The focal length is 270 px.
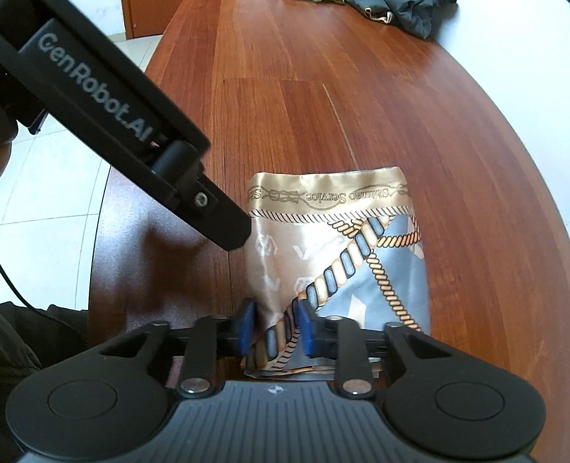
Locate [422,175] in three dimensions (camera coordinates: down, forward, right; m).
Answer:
(-0.068, 0.305, 0.168)

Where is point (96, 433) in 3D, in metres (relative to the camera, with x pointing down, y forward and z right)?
(0.038, 0.032, -0.035)

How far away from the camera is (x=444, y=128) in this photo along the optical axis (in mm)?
365

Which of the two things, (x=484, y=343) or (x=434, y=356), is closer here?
(x=434, y=356)

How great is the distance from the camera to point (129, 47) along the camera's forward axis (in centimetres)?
155.4

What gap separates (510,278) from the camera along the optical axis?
27.6cm

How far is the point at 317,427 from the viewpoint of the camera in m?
0.043

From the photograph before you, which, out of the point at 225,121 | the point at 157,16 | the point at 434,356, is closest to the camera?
the point at 434,356

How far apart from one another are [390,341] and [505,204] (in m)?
0.408

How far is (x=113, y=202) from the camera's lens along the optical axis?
209 millimetres

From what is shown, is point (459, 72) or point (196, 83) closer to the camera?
point (196, 83)

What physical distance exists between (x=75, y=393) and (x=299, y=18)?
0.620 m

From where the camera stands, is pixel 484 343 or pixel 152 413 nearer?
pixel 152 413

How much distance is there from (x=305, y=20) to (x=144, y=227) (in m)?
0.506

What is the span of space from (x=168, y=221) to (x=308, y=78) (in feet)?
0.900

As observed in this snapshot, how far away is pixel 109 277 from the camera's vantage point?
0.604 feet

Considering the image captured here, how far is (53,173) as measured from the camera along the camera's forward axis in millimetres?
987

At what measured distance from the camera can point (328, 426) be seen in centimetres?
4.3

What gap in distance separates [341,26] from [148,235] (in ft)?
1.826

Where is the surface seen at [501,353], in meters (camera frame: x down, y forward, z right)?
(0.142, 0.230, 0.260)

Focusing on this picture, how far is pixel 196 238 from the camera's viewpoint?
210mm

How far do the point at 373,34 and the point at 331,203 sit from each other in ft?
1.747

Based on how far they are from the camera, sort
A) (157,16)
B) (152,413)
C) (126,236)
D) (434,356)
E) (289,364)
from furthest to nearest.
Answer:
1. (157,16)
2. (126,236)
3. (289,364)
4. (434,356)
5. (152,413)
